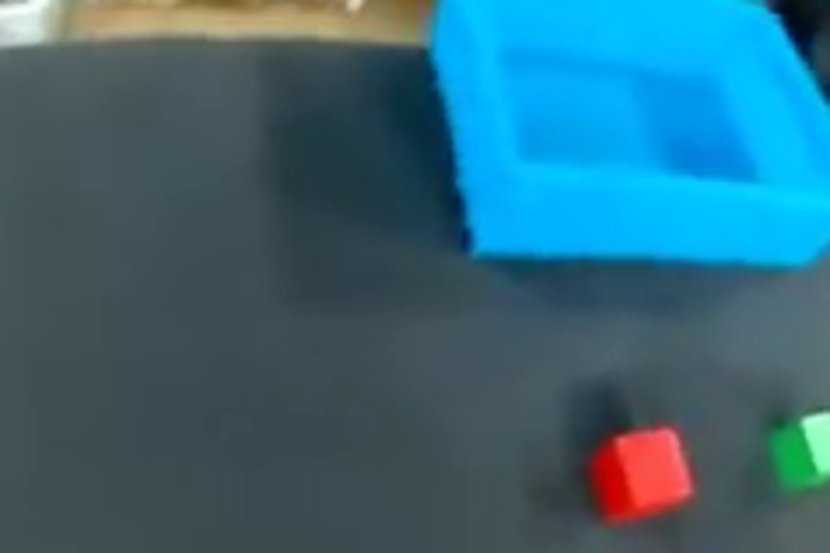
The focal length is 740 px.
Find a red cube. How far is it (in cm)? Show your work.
Position in the image: (646, 474)
Edge pixels: (632, 433), (650, 515)
Span in the image = sqrt((650 - 632)^2 + (515 - 433)^2) = 84 px
True span ≈ 3.5 cm
Depth = focal length * true span / span in the image = 740 * 3.5 / 84 = 30.8 cm
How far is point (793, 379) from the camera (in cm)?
37.1
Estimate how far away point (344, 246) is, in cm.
34.1
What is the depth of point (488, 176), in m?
0.327
